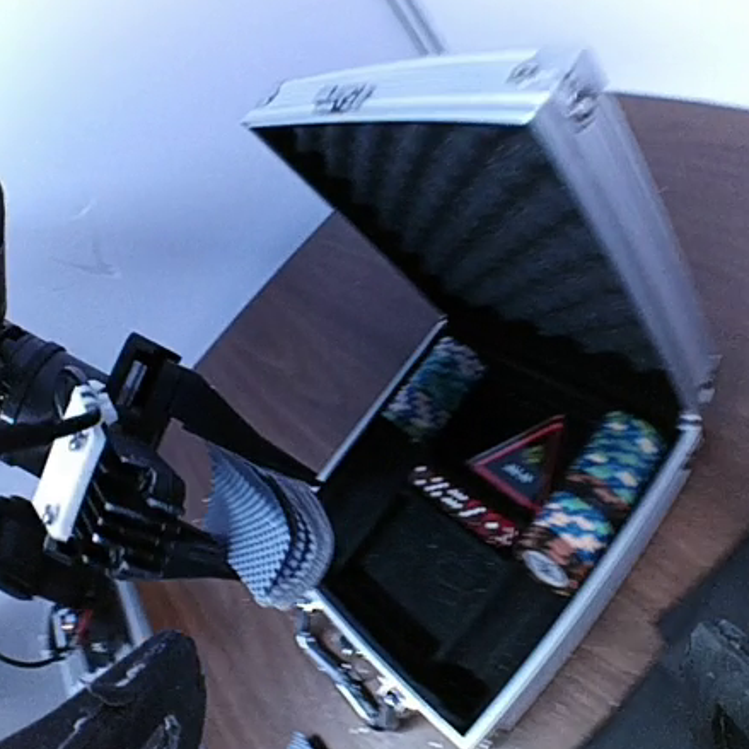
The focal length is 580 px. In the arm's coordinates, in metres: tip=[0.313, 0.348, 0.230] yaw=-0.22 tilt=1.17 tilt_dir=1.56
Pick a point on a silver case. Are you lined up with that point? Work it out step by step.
Silver case: pixel (550, 91)
Spot straight below the gripper: (636, 720)
Gap right in the picture ≈ 0.049 m (measured parallel to the ground, though from here the point appears left of the landing spot)
Gap up in the picture ≈ 0.129 m
Picture right, in the arm's axes = (cos(yaw), sin(yaw)) = (cos(-0.22), sin(-0.22)) = (0.976, -0.218)
Picture up, in the arm's axes = (-sin(yaw), cos(yaw)) = (0.218, 0.976)
Move = gap right × picture right + gap up × picture up = 0.049 × (0.976, -0.218) + 0.129 × (0.218, 0.976) = (0.076, 0.115) m
New position = tip + move = (0.313, 0.348) + (0.076, 0.115) = (0.389, 0.463) m
Distance to move = √(0.076² + 0.115²) = 0.138 m
Lined up (within 0.02 m)? 0.138 ≥ 0.02, so no
